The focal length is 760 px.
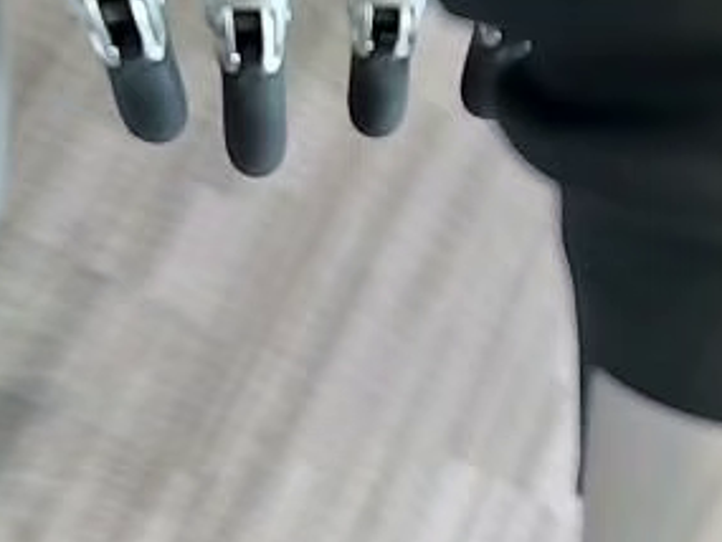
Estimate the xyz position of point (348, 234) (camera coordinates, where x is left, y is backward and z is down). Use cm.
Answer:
(1.2, -72.0, -3.6)

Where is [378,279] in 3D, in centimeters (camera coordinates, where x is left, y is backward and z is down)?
(-1.7, -74.5, 0.8)

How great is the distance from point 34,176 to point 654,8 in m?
0.567

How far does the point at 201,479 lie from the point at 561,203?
0.639 m

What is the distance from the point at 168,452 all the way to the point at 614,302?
0.617 m

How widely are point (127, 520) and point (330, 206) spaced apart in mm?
324

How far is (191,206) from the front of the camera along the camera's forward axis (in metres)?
0.627

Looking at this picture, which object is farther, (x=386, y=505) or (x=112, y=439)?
(x=386, y=505)

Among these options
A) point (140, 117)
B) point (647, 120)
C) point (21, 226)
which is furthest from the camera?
point (21, 226)

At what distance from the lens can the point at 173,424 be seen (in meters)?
0.638

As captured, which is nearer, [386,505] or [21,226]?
[21,226]

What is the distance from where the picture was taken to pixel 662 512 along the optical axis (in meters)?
0.078

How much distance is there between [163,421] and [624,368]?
60.4 centimetres

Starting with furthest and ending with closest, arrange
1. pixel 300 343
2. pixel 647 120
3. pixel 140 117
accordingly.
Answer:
pixel 300 343 > pixel 140 117 > pixel 647 120

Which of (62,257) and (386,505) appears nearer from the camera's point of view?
(62,257)

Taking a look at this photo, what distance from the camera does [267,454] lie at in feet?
2.274

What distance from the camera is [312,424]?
719 millimetres

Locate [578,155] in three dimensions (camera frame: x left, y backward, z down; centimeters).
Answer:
(-1.7, -6.0, -0.9)

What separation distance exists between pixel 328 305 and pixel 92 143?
25.7cm

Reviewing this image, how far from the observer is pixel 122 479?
0.617 meters

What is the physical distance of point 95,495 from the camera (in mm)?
605

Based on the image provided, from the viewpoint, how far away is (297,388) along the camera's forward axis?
0.706m

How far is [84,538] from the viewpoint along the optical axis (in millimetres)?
603
